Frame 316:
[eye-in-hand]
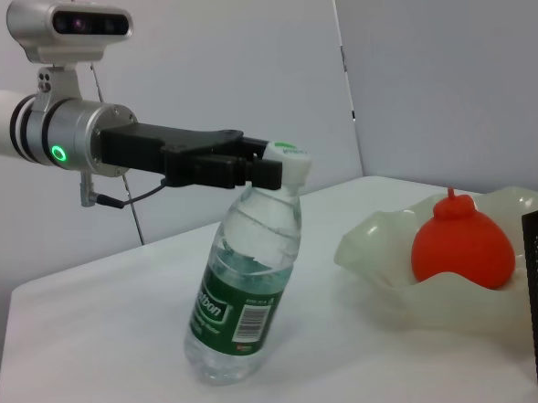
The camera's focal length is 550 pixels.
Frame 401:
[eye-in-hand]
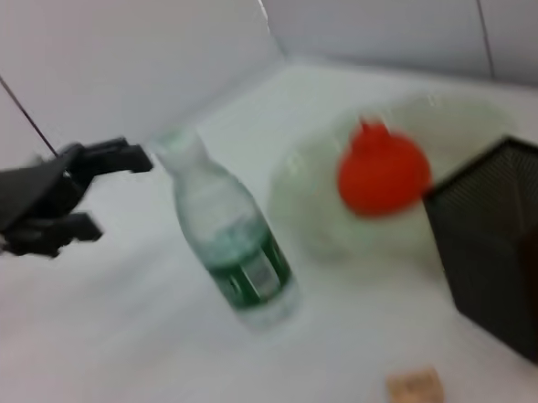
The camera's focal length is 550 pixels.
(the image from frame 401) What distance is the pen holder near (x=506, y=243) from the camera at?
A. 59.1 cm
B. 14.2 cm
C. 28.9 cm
C
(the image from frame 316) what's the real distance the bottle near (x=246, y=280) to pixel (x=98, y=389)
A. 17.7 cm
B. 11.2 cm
A
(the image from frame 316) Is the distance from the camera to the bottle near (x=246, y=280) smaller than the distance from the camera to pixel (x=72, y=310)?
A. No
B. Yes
B
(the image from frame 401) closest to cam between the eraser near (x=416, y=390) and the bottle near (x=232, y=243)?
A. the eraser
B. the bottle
A
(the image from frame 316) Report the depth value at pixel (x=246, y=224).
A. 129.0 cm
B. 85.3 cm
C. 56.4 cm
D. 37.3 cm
D
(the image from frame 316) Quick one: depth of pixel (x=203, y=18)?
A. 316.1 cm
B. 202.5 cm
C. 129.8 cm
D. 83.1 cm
D
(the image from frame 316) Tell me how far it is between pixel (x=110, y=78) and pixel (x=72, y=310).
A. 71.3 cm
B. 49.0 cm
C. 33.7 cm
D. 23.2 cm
C
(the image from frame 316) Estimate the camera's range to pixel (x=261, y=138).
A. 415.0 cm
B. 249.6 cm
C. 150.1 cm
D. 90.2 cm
D
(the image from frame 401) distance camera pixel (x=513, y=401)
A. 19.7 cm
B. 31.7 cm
B
